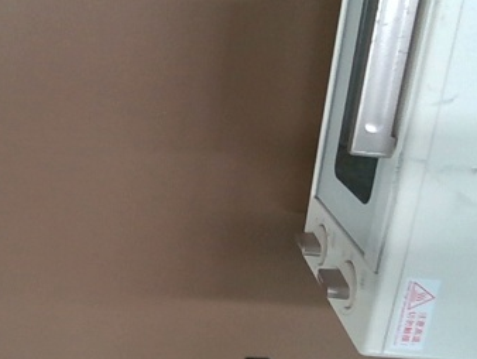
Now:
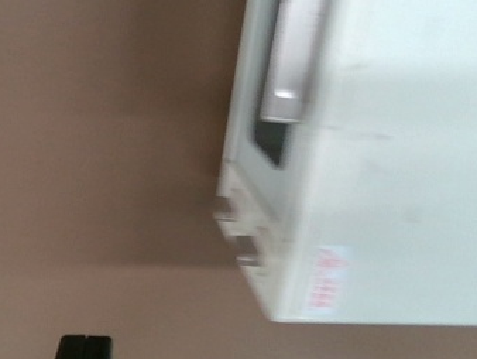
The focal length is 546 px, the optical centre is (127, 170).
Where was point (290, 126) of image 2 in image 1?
[377, 160]
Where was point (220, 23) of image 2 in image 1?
[304, 64]
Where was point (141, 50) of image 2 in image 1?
[227, 90]
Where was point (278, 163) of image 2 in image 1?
[364, 197]
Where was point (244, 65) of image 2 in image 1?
[328, 104]
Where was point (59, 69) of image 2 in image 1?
[149, 109]
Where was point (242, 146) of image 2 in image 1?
[328, 182]
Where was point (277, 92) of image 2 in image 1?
[364, 127]
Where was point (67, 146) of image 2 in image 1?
[154, 181]
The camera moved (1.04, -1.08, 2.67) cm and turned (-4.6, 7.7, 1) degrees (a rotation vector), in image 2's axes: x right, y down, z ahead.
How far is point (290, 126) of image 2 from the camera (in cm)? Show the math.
Match in image 1: (377, 160)
Lens distortion: small
Corrected for the turn = (377, 160) rotated by (4.6, -7.7, -1) degrees = (293, 114)
Parallax in y = 114 - 126 = -12 px
Pixels from centre = 114 - 170 = -56 px
Depth = (focal length · move down - pixels from centre · move ahead) / parallax = (546 · (-1.08) - (-56) · 2.67) / (-12) = (-589.68 - (-149.52)) / (-12) = -440.16 / (-12) = 36.7 cm
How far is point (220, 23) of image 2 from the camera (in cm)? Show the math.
Match in image 1: (304, 64)
Lens distortion: small
Corrected for the turn = (304, 64) rotated by (4.6, -7.7, -1) degrees = (226, 20)
Parallax in x = 226 - 220 = 6 px, too small to triangulate
Depth by eye ≈ 50.5 cm
